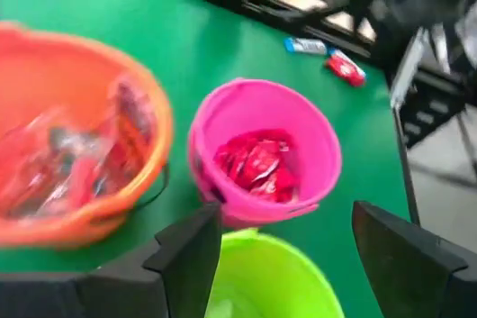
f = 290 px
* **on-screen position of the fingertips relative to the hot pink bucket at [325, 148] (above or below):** below
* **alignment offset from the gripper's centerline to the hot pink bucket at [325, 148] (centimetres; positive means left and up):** [-5.6, -3.7]
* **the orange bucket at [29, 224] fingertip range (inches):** 6.1
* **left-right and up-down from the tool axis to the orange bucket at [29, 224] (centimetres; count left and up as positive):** [14.5, -3.3]
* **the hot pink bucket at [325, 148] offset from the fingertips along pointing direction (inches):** 8.3
